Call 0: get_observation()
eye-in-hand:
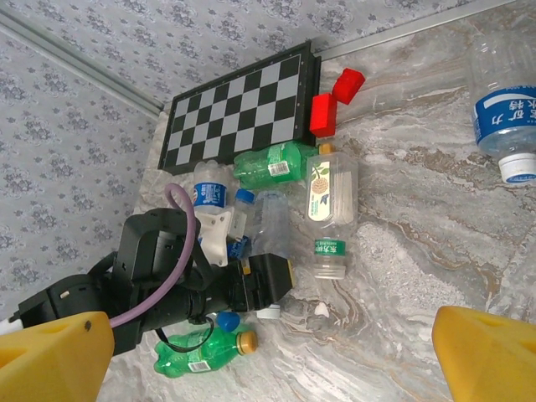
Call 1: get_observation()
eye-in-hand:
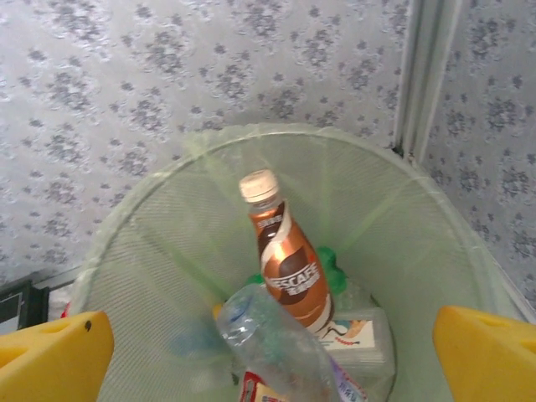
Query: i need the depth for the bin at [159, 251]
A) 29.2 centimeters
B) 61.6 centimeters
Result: A
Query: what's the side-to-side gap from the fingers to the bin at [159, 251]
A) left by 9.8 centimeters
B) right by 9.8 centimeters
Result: A
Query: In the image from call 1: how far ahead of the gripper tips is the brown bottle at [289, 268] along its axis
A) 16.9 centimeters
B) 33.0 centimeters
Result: A
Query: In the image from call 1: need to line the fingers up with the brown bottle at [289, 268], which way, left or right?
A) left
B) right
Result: B
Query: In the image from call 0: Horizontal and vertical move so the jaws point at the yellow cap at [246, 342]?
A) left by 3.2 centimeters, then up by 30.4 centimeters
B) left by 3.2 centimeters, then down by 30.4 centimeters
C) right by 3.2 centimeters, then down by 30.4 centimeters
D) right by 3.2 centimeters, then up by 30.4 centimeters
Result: B
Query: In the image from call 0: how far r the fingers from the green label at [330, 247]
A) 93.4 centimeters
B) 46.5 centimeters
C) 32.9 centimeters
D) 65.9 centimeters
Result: C
